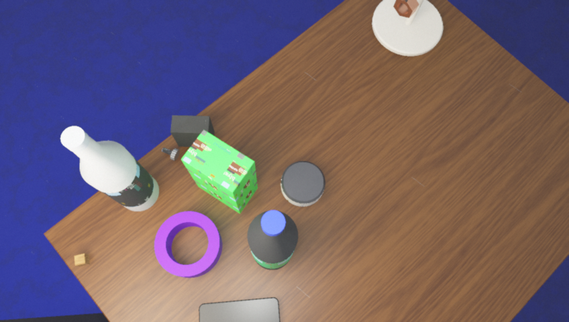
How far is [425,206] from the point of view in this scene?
85.8cm

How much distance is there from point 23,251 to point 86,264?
111.0cm

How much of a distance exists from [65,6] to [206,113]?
1.547 metres

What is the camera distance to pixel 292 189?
0.825 m

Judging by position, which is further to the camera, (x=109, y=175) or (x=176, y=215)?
(x=176, y=215)

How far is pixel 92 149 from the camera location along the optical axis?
0.593m

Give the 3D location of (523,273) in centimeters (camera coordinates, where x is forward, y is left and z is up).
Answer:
(82.5, -45.2, -21.3)

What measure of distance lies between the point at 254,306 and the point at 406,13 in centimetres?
61.4

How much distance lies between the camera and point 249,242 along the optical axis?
0.637 metres

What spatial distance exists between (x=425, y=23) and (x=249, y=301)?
0.701 meters

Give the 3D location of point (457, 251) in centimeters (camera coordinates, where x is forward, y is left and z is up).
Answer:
(83.3, -33.1, -17.4)

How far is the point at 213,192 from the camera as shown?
0.810 metres

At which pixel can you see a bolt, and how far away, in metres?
[172, 153], 0.851 metres

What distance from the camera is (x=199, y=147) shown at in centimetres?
69.8

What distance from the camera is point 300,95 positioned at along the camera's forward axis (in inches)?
36.39

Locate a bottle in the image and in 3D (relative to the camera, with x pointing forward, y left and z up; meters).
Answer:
(272, 239), at (0.574, 0.015, -0.103)

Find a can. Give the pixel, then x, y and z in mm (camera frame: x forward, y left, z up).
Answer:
(302,183), at (829, -35, -43)

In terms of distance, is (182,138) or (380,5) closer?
(182,138)

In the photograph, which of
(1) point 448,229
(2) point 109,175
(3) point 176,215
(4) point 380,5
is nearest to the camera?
(2) point 109,175

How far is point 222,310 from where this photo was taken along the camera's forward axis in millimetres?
780
